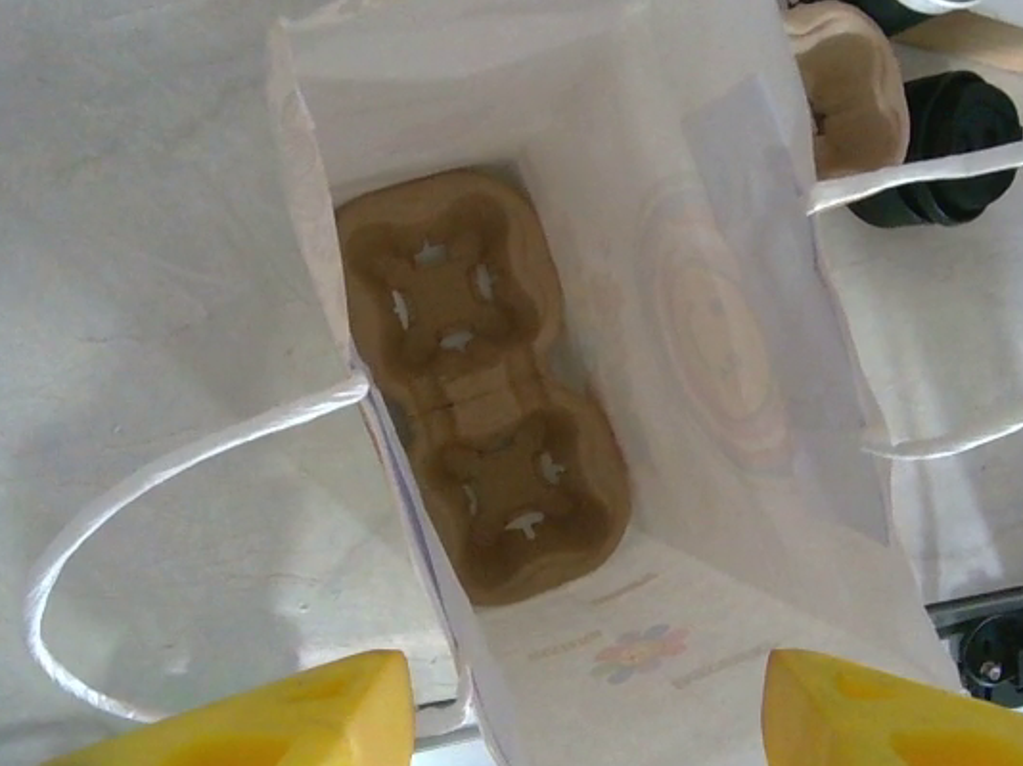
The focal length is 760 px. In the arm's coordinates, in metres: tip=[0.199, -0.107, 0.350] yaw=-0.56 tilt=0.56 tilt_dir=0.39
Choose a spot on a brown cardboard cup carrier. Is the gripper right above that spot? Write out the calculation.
Brown cardboard cup carrier: pixel (481, 380)
Going straight down, the gripper lands at: (373, 465)
Error right in the image ≈ 0.049 m
Error up in the image ≈ 0.045 m
Image right, in the arm's axes = (cos(yaw), sin(yaw)) = (cos(-0.56), sin(-0.56)) = (0.847, -0.531)
Image up, in the arm's axes = (-sin(yaw), cos(yaw)) = (0.531, 0.847)
Move = error right × image right + error up × image up = 0.049 × (0.847, -0.531) + 0.045 × (0.531, 0.847) = (0.065, 0.012) m
New position = tip + move = (0.199, -0.107) + (0.065, 0.012) = (0.264, -0.095) m
Length of the move = √(0.065² + 0.012²) = 0.066 m
Lined up (within 0.02 m)? 0.066 ≥ 0.02, so no
